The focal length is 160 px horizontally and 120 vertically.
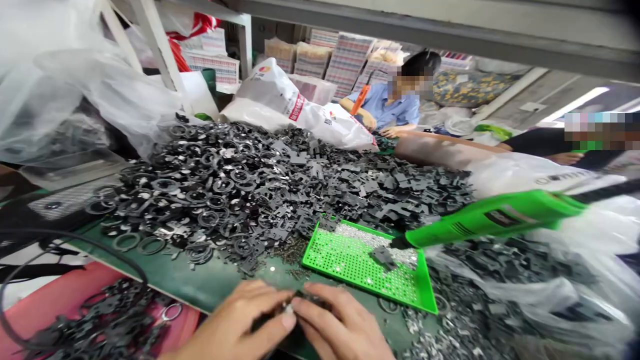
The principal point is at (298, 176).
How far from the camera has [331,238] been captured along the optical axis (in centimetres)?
36.9

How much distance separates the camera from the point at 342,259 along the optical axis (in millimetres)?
335

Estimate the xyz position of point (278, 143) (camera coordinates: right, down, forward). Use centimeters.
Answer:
(-5.9, -13.0, 47.2)

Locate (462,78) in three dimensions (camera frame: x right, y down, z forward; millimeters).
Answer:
(1665, -1305, 1596)

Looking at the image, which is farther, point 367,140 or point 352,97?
point 352,97

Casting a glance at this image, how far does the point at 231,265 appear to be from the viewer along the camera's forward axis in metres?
0.296

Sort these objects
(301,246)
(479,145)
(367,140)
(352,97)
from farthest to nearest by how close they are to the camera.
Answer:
(352,97), (367,140), (479,145), (301,246)

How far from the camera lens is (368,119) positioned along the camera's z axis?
0.927 meters

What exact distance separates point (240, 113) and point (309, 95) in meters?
1.785

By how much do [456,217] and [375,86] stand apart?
1218mm

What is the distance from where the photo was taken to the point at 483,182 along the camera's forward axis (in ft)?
1.320

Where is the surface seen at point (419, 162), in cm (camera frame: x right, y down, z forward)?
(45.5, -6.5, 59.2)

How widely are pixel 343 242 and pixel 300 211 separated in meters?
0.140

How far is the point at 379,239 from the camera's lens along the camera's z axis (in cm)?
38.0

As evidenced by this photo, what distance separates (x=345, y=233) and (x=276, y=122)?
19.16 inches

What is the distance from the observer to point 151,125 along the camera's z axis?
0.345 metres

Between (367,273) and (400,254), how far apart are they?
4.05 inches

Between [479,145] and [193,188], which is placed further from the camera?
[479,145]

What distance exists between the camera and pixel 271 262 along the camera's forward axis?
319 millimetres

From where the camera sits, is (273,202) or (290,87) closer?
(273,202)

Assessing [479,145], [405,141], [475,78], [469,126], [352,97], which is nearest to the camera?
[479,145]

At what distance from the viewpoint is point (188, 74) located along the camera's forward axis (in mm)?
442

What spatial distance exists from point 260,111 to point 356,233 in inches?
21.67
